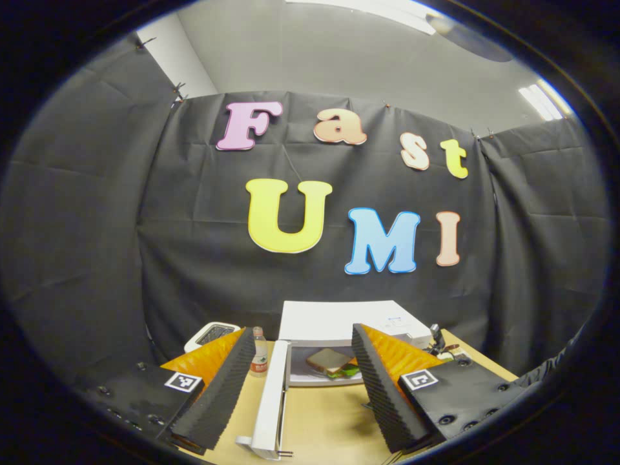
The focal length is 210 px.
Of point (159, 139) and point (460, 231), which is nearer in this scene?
point (159, 139)

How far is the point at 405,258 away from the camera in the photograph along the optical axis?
88.8 cm

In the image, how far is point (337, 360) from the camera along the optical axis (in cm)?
57.2

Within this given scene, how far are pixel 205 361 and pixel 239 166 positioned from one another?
33.26 inches

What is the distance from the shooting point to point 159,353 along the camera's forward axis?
2.276 ft

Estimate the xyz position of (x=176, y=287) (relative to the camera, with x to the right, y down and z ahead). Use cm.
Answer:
(-56.0, 25.9, 71.1)

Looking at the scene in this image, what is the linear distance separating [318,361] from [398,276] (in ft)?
1.821

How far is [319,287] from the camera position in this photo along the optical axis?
0.818 m

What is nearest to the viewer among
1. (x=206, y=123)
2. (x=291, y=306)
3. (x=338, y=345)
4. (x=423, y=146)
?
(x=338, y=345)

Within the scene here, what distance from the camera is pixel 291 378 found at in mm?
518

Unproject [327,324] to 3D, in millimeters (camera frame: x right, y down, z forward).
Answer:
(51, 298, 536)

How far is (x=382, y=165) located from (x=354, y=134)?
221 millimetres

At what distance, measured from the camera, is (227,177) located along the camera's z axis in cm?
77.8

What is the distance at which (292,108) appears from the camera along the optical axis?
0.849 m

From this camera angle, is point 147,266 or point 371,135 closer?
point 147,266

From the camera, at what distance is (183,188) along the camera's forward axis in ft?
2.404

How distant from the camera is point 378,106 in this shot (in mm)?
895

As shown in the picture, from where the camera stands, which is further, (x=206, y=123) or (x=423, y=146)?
(x=423, y=146)

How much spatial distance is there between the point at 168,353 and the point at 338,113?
1664 millimetres

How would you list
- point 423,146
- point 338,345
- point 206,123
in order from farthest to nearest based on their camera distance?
1. point 423,146
2. point 206,123
3. point 338,345

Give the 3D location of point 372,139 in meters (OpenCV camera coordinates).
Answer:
(0.307, -0.513, 0.875)

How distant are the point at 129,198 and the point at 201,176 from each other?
342 millimetres

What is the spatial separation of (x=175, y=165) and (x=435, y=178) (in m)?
1.281
